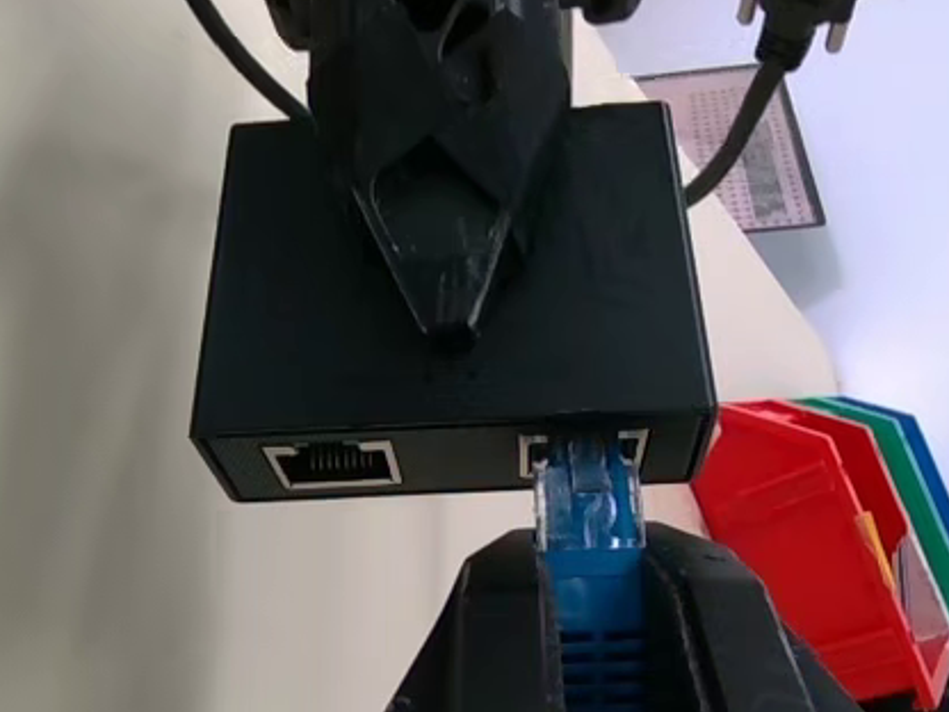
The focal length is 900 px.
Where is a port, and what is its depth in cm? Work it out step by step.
Position in the image: (334, 464)
Edge pixels: (272, 465), (398, 465)
Span in the image = 398 - 272 = 126 px
True span ≈ 1.6 cm
Distance from the camera = focal length * true span / span in the image = 900 * 1.6 / 126 = 11.4 cm
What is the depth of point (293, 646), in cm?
22.5
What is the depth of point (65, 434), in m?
0.196
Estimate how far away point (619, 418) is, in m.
0.106
